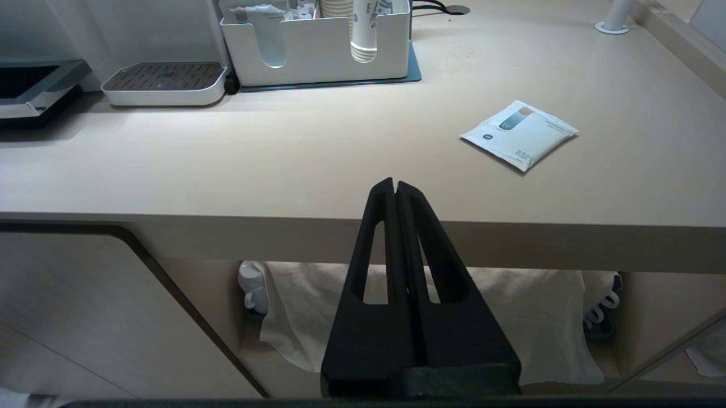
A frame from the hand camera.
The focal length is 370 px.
### what's the real distance point (88, 23) to point (454, 169)
[1] 43.1 inches
[2] 7.0 inches
[3] 12.8 inches
[4] 23.5 inches
4

### From where the camera sits, does point (454, 169) lie nearer than point (115, 128)?
[1] Yes
[2] No
1

### How far is point (641, 281) from me, looking through this camera?
[1] 44.4 inches
[2] 26.8 inches
[3] 16.2 inches
[4] 9.8 inches
2

### From where this photo was taken, how far away is point (387, 41)?
[1] 10.2 inches
[2] 47.6 inches
[3] 102.7 inches
[4] 22.1 inches
4

### What's the range from the camera to point (686, 318)?
[1] 23.1 inches
[2] 46.8 inches
1

### Point (387, 41) from point (686, 318), distance?
[1] 25.5 inches
[2] 41.4 inches
1

### distance camera point (88, 23)
[1] 22.4 inches
[2] 43.8 inches
1

